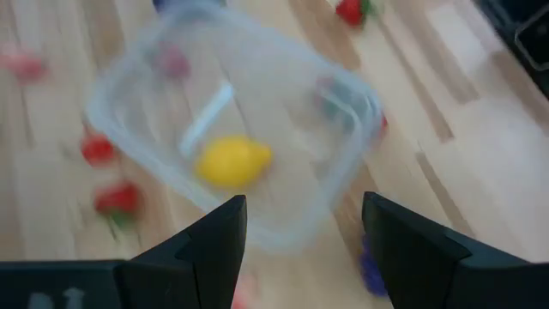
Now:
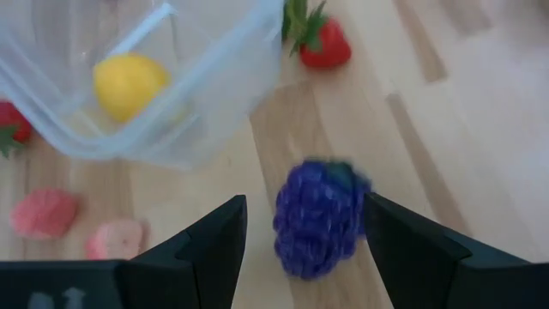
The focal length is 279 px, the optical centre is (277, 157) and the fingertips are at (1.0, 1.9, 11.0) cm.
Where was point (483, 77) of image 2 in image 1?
[479, 137]
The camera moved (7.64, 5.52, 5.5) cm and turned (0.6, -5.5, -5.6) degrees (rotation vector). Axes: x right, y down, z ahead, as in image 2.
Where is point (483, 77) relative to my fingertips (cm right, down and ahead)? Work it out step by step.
In image 1: (479, 137)
Lens distortion: small
With the camera's turn undone = (479, 137) rotated by (-0.6, 5.5, 5.6) degrees = (524, 161)
Disparity in y = 161 − 77 = 84 px
Pixels from centre = 161 − 157 = 4 px
Depth = (focal length × move down − pixels from centre × move ahead) / disparity = (279 × 5.52 − 4 × 5.5) / 84 = (1540.08 − 22) / 84 = 1518.08 / 84 = 18.1 cm
Right of the camera ≈ 13.6 cm
Down from the camera ≈ -5.3 cm
Offset = (right, down, depth) − fingertips = (13.6, -5.3, 18.1) − (1.0, 1.9, 11.0) = (12.6, -7.2, 7.1) cm
Between the fingers? no
